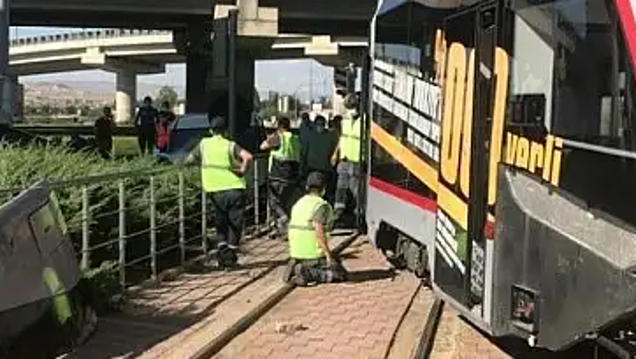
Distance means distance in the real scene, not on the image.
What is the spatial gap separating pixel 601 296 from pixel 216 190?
21.1 ft

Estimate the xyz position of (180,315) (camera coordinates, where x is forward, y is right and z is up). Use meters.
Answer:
(8.71, -1.13, -1.12)

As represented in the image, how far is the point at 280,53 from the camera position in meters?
77.4

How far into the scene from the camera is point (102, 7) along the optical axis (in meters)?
40.2

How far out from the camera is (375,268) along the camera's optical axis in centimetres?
1155

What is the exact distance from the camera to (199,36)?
43.0 m

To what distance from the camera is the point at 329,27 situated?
48.5m

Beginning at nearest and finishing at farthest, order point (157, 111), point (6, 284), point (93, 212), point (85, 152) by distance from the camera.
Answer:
point (6, 284) < point (93, 212) < point (85, 152) < point (157, 111)

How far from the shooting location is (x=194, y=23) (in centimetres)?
4394

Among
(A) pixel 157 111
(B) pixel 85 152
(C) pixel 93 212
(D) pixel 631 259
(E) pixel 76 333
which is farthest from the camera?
(A) pixel 157 111

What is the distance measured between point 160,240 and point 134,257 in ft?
2.34

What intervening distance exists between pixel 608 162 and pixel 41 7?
37912 mm

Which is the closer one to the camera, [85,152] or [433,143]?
[433,143]

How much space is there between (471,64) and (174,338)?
9.69ft

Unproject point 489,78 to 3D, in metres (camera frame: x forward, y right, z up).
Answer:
(7.00, 1.15, 0.68)

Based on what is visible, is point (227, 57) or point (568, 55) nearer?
point (568, 55)

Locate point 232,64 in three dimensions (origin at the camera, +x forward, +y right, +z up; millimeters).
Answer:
(12174, -975, 1322)

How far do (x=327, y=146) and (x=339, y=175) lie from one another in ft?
5.57

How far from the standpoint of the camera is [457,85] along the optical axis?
7785mm

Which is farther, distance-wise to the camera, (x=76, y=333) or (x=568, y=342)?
(x=76, y=333)

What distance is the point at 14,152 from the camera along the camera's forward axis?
10.4 m

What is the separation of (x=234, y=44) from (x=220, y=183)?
1.79m

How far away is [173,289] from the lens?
32.8ft
